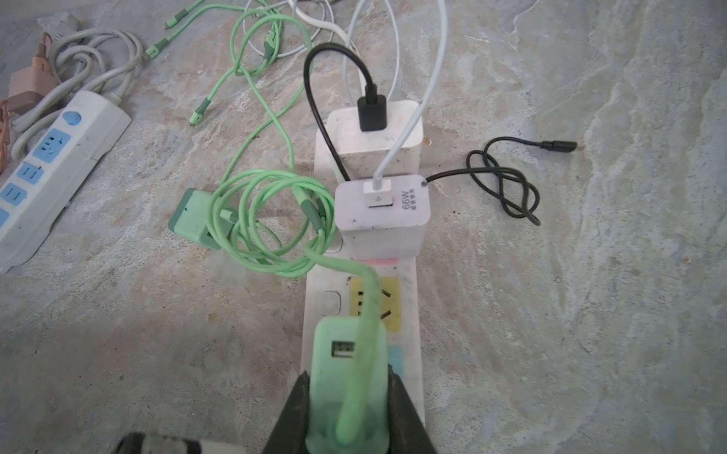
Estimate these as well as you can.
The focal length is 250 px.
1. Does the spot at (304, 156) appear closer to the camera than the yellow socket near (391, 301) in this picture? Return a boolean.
False
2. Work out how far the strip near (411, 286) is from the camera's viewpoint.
20.3 cm.
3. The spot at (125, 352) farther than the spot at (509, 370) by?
4.6 cm.
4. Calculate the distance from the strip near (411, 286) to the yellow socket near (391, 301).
2.1 cm.
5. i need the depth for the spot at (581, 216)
20.2 cm.
